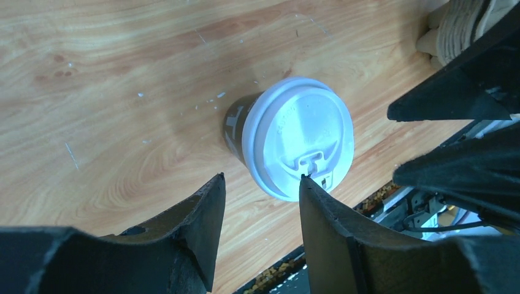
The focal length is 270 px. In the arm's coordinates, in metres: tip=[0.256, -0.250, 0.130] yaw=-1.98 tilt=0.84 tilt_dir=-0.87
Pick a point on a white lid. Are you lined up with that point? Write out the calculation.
White lid: pixel (298, 128)
Where the gripper would land, going straight down: (205, 149)
Gap right in the picture ≈ 0.035 m
Gap up in the picture ≈ 0.027 m
Picture right, in the arm's axes = (cos(yaw), sin(yaw)) = (cos(-1.98), sin(-1.98)) = (-0.398, -0.917)
Picture up, in the arm's axes = (-sin(yaw), cos(yaw)) = (0.917, -0.398)
Move = gap right · picture right + gap up · picture up = 0.035 · (-0.398, -0.917) + 0.027 · (0.917, -0.398) = (0.011, -0.043) m
Target = tip + move = (0.256, -0.250) + (0.011, -0.043) = (0.267, -0.293) m
Distance to move = √(0.011² + (-0.043)²) = 0.044 m
Lined up (within 0.02 m)? 0.044 ≥ 0.02, so no
